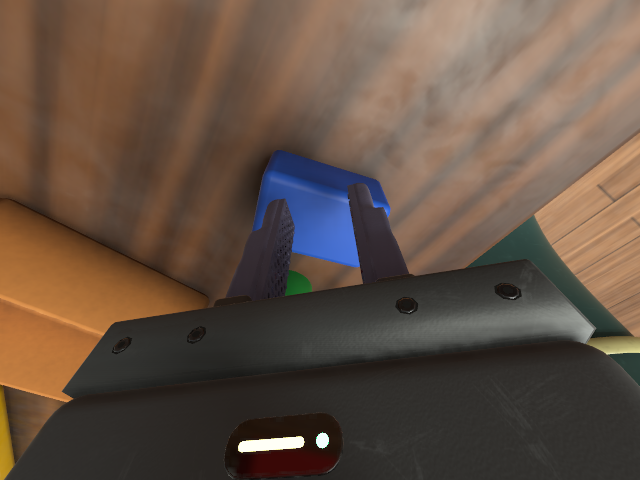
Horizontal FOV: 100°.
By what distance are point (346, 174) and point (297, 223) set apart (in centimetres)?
5.5

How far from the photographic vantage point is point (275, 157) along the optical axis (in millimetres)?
187

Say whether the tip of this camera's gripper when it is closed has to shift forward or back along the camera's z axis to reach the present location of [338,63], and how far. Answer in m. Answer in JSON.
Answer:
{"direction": "forward", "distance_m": 0.021}

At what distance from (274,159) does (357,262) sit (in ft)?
0.320

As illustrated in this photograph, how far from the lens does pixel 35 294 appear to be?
201mm

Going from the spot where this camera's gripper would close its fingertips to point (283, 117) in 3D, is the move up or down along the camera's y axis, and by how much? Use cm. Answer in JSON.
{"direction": "up", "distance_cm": 6.9}

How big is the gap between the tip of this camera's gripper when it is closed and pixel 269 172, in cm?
4.2

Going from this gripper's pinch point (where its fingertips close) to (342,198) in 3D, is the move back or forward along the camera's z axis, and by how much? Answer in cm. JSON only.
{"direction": "forward", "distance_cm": 2.4}

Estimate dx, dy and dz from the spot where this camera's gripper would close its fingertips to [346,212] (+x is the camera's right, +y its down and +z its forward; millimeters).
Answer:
(18, 0, 29)

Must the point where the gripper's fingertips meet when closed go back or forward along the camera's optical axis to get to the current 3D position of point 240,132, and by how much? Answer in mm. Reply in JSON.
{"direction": "forward", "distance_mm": 47}

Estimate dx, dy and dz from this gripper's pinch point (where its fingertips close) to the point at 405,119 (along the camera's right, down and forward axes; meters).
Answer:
(0.062, -0.068, 0.041)

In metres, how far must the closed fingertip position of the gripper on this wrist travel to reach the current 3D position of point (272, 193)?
0.039

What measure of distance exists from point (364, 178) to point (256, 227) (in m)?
0.091

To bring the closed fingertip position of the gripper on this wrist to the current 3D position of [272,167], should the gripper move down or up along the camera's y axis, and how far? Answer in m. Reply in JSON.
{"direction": "up", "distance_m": 0.028}

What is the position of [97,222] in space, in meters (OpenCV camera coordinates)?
(-0.205, -0.016, 0.246)

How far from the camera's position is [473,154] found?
207 mm

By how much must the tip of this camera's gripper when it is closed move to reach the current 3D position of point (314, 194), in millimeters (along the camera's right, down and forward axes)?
(-3, -11, 21)

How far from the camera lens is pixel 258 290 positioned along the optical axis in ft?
0.304

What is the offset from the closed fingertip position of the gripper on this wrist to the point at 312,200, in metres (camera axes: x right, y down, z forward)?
(-0.005, -0.007, 0.024)

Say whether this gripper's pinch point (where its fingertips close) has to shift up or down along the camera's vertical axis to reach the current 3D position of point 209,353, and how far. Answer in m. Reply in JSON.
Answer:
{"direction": "down", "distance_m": 0.044}
